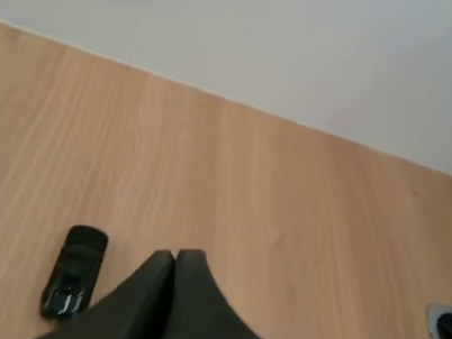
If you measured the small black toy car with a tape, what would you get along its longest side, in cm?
6.2 cm
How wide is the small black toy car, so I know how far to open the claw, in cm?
2.8 cm
